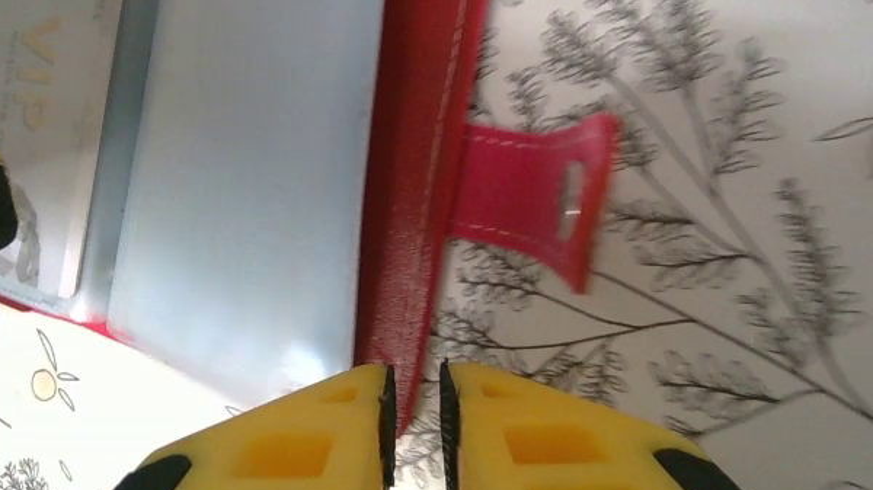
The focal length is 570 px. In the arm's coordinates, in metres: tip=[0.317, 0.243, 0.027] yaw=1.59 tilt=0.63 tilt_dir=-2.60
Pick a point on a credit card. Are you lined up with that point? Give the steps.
Credit card: pixel (37, 101)
Spot straight below the gripper: (446, 367)
Error right in the picture ≈ -0.097 m
Error up in the picture ≈ 0.058 m
Picture right, in the arm's axes = (cos(yaw), sin(yaw)) = (cos(1.59), sin(1.59)) = (-0.019, 1.000)
Picture up, in the arm's axes = (-sin(yaw), cos(yaw)) = (-1.000, -0.019)
Move = error right · picture right + error up · picture up = -0.097 · (-0.019, 1.000) + 0.058 · (-1.000, -0.019) = (-0.056, -0.098) m
Target = tip + move = (0.317, 0.243) + (-0.056, -0.098) = (0.261, 0.145) m
Length of the move = √((-0.056)² + (-0.098)²) = 0.113 m
Lined up (within 0.02 m)? 0.113 ≥ 0.02, so no
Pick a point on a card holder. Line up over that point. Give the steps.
Card holder: pixel (422, 115)
Spot straight below the gripper: (446, 367)
Error right in the picture ≈ -0.002 m
Error up in the picture ≈ 0.048 m
Picture right, in the arm's axes = (cos(yaw), sin(yaw)) = (cos(1.59), sin(1.59)) = (-0.019, 1.000)
Picture up, in the arm's axes = (-sin(yaw), cos(yaw)) = (-1.000, -0.019)
Move = error right · picture right + error up · picture up = -0.002 · (-0.019, 1.000) + 0.048 · (-1.000, -0.019) = (-0.048, -0.003) m
Target = tip + move = (0.317, 0.243) + (-0.048, -0.003) = (0.269, 0.240) m
Length of the move = √((-0.048)² + (-0.003)²) = 0.048 m
Lined up to begin with (within 0.02 m)? 0.048 ≥ 0.02, so no
